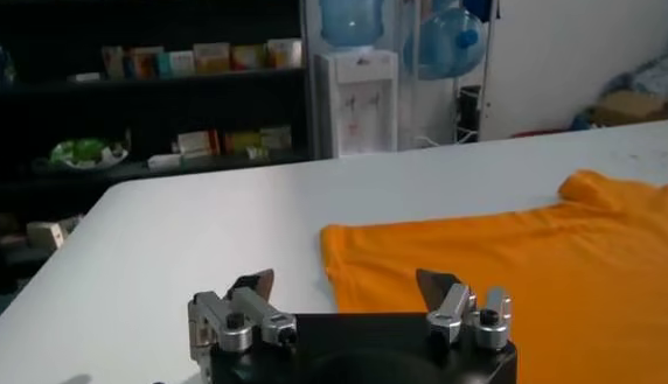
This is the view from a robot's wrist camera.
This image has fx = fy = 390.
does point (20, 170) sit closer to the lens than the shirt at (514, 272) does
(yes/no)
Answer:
No.
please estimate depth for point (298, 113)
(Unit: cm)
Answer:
Maybe 186.0 cm.
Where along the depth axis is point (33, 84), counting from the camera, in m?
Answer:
1.501 m from the camera.
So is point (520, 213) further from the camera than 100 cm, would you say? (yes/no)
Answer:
No.
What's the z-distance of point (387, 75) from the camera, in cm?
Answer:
The camera is 154.4 cm from point (387, 75).
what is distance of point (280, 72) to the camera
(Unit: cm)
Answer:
Point (280, 72) sits about 154.4 cm away.
